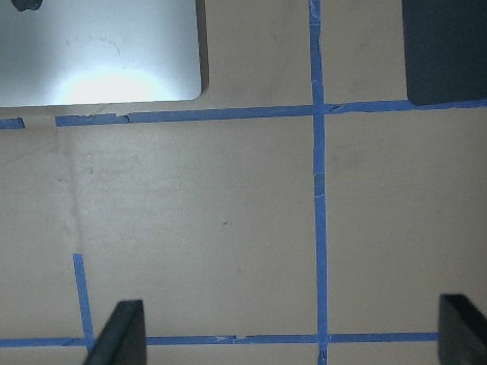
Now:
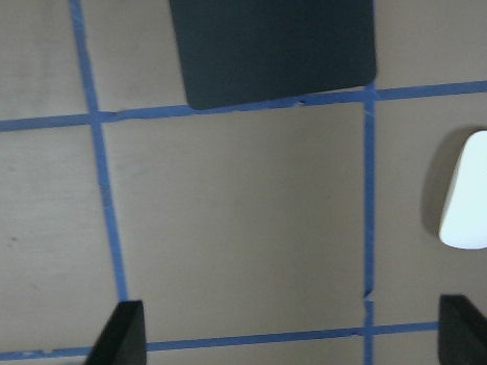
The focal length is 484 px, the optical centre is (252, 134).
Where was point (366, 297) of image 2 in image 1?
out of view
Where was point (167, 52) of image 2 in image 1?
[394, 49]
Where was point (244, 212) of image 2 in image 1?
[449, 206]
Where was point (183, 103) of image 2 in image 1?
[403, 98]
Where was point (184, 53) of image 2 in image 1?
[411, 50]
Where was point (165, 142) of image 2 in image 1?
[382, 135]
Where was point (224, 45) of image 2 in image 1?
[450, 43]
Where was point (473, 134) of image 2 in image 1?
out of view
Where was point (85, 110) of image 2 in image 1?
[310, 102]
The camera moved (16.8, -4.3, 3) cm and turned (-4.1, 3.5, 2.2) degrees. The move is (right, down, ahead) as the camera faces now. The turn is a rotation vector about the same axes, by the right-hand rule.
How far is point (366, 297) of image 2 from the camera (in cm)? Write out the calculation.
In image 1: out of view, so can't triangulate
Depth by eye ≈ 47.1 cm
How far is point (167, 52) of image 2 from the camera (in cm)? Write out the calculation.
In image 1: (394, 49)
Lens distortion: small
With the camera's turn undone = (394, 49) rotated by (4.1, -3.5, -2.2) degrees = (360, 10)
Disparity in x = 360 - 167 = 193 px
Pixels from centre = 360 - 252 = 108 px
Depth = (focal length · move right - pixels from centre · move ahead) / disparity = (484 · 16.8 - 108 · 3) / 193 = (8131.2 - 324) / 193 = 7807.2 / 193 = 40.5 cm
